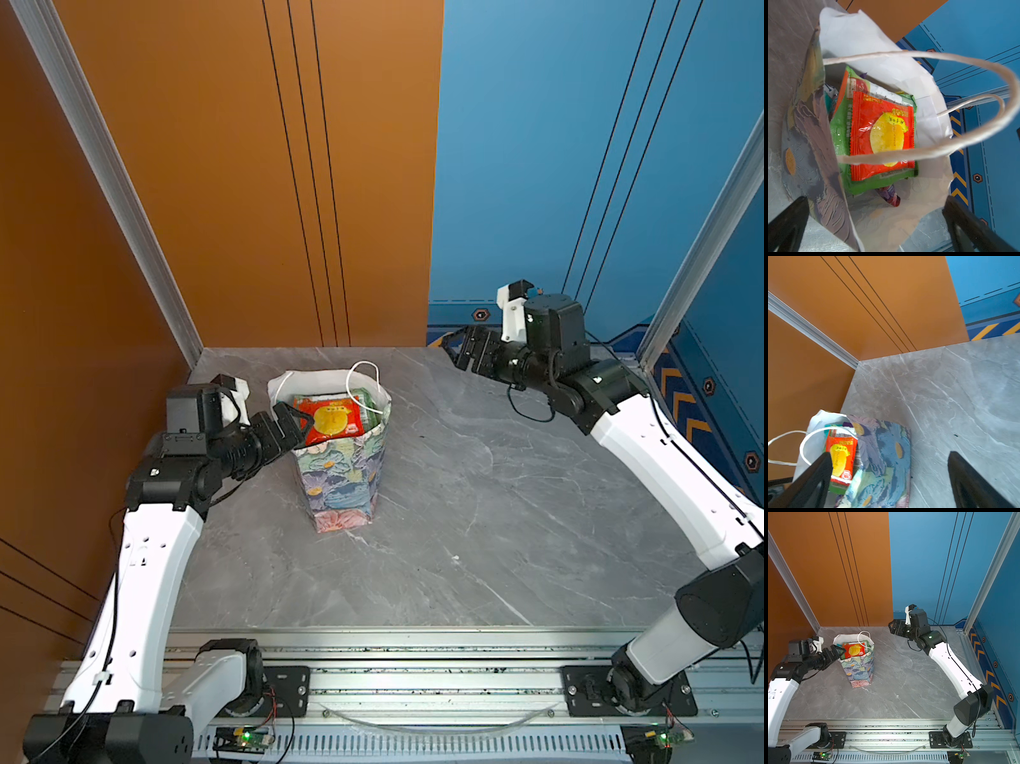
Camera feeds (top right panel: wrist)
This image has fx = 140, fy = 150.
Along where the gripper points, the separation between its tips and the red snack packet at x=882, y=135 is 7.7 cm.
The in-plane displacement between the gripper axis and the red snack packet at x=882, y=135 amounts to 0.6 cm to the right and 0.4 cm up.
